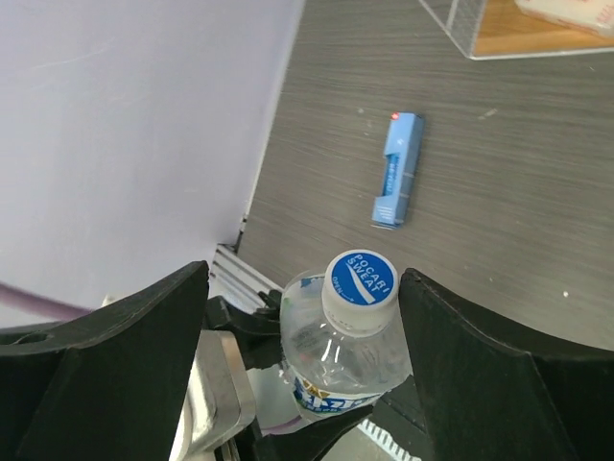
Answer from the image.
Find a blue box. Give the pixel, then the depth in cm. (397, 172), 53.9 cm
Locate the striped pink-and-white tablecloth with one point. Not in view
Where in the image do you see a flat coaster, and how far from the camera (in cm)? Not in frame
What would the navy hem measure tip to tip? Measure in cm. Not visible
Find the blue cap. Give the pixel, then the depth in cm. (360, 279), 14.6 cm
